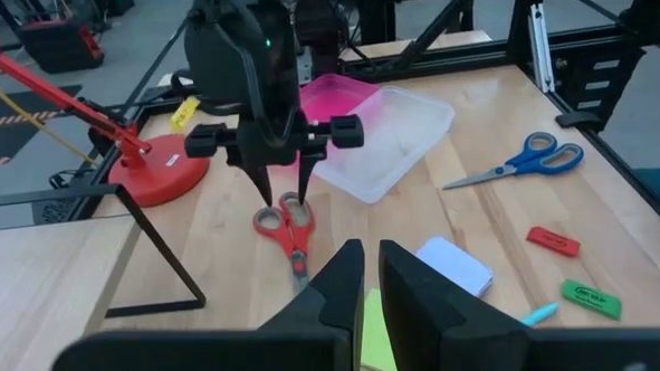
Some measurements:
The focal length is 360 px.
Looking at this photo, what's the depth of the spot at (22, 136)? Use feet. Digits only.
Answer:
8.5
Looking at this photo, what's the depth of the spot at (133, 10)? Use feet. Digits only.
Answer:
15.3
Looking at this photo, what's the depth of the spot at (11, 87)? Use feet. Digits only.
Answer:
10.9
